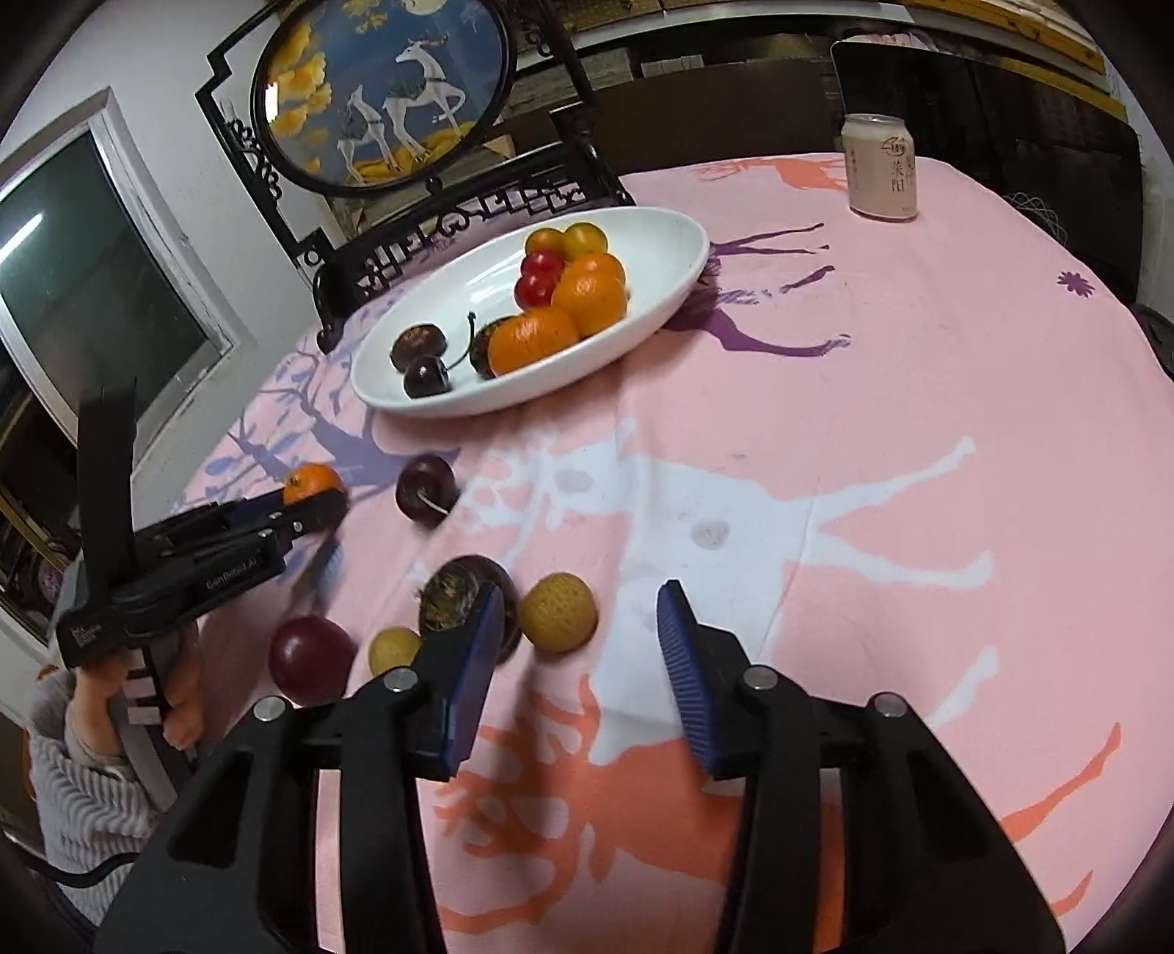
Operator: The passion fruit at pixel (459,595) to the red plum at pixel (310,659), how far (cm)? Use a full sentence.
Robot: Measured in 3D, the distance from the passion fruit at pixel (459,595) to the red plum at pixel (310,659) is 7.2 centimeters.
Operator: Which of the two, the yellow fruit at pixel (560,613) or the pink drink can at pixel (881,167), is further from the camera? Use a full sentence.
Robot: Of the yellow fruit at pixel (560,613) and the pink drink can at pixel (881,167), the more distant from the viewpoint is the pink drink can.
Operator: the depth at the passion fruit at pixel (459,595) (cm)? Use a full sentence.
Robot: The passion fruit at pixel (459,595) sits 14.5 centimeters from the camera.
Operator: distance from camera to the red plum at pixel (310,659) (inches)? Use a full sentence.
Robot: Along the camera's viewing axis, the red plum at pixel (310,659) is 5.6 inches out.
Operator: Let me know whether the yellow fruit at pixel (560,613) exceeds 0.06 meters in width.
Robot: Nope
